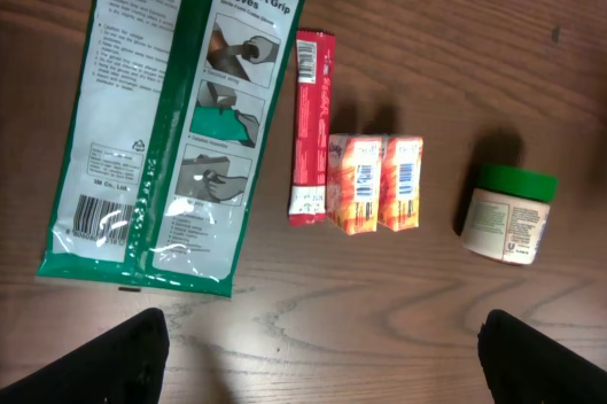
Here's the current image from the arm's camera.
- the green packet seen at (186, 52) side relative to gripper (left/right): left
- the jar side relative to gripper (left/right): right
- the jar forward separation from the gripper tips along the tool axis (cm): 22
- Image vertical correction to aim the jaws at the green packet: up
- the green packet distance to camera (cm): 26
